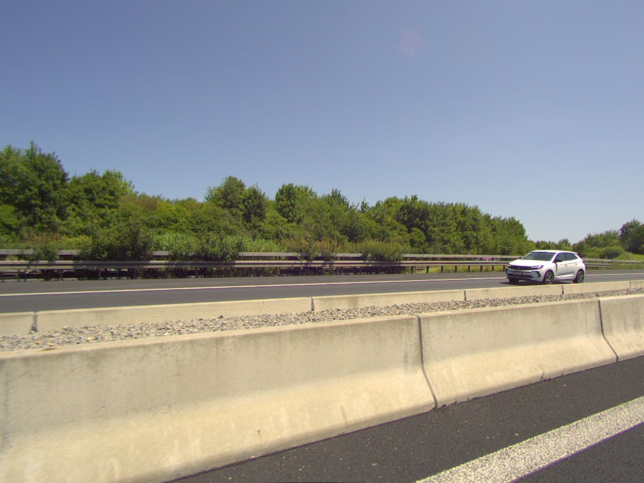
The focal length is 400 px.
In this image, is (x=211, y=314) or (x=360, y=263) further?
(x=360, y=263)

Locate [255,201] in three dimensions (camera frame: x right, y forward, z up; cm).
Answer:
(-836, 4980, 479)

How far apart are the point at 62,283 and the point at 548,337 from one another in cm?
1397

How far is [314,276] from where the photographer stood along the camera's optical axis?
59.3 feet

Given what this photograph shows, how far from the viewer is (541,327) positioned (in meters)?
5.00

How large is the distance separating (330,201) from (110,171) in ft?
99.2

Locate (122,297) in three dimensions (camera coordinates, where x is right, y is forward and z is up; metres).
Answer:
(-5.37, 10.57, -1.45)

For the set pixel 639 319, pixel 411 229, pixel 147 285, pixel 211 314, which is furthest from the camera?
pixel 411 229

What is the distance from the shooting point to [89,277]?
14.9 m

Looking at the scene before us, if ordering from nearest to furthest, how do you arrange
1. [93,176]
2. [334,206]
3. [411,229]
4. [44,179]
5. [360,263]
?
[360,263]
[44,179]
[93,176]
[334,206]
[411,229]

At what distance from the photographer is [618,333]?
587 centimetres

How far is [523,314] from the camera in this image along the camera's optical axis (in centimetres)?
479

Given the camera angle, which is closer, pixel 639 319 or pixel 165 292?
pixel 639 319

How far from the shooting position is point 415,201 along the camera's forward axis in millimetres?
69418

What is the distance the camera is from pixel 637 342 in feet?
19.8

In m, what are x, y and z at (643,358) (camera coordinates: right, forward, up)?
(5.21, 6.49, -1.82)

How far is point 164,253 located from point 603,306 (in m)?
16.2

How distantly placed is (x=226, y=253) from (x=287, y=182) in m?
37.2

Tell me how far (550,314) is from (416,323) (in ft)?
7.79

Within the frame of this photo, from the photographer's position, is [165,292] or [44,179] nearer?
[165,292]

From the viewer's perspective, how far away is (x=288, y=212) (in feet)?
175

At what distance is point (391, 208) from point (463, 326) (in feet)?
219

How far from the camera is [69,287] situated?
1228 cm
